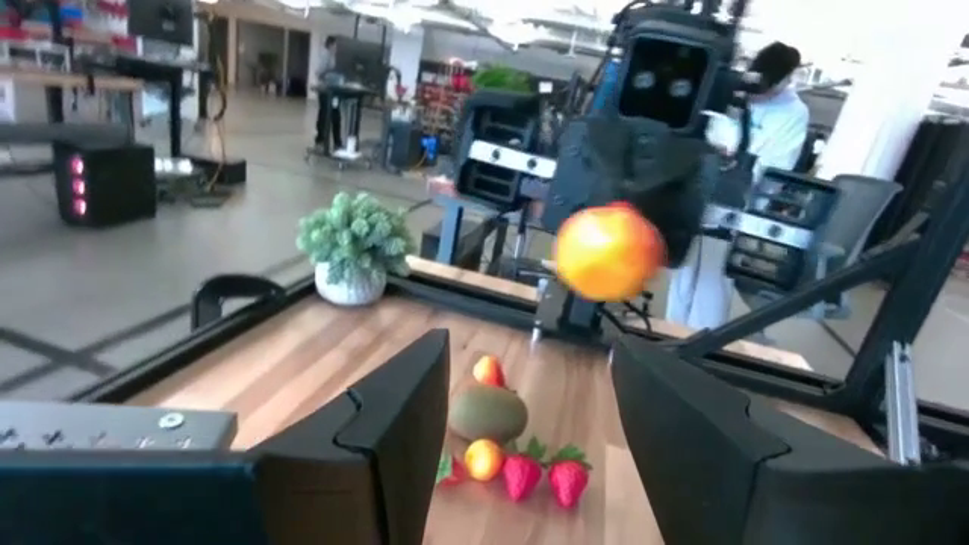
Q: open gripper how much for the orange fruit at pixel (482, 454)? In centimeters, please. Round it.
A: approx. 3 cm
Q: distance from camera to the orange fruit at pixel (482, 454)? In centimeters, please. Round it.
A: approx. 40 cm
